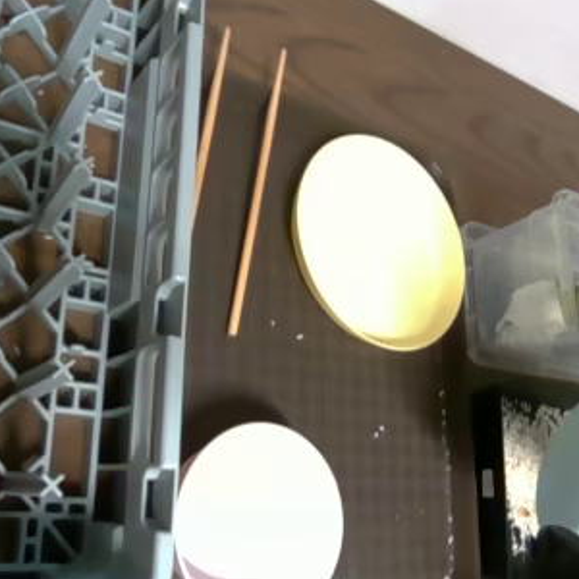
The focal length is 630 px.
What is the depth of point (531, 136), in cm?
69.5
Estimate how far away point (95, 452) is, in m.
0.37
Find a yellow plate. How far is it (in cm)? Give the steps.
Location: (375, 232)
Endpoints: (345, 138), (409, 350)
Size in the image = √((409 − 345)² + (350 − 138)²) = 221 px
Actual size ≈ 18.3 cm
Depth = focal length × actual size ÷ size in the image = 630 × 18.3 ÷ 221 = 52.2 cm
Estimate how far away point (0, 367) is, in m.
0.35
